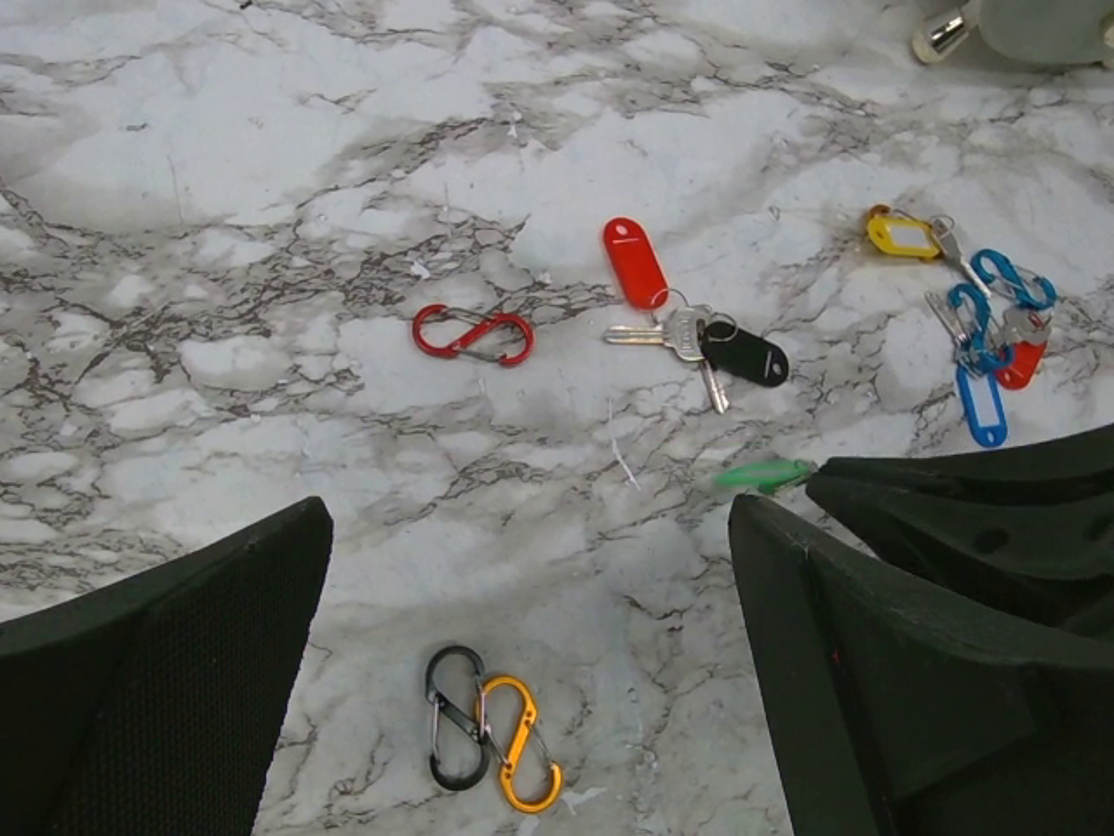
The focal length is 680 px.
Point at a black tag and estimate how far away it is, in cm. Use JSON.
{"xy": [733, 349], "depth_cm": 31.9}
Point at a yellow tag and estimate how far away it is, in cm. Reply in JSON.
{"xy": [899, 235], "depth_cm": 35.3}
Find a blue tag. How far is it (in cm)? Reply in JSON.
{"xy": [980, 392], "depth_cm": 35.6}
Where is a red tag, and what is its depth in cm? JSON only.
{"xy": [632, 256], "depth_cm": 31.8}
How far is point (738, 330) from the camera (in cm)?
32.1
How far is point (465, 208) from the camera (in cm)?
30.6
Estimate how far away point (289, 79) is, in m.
0.299
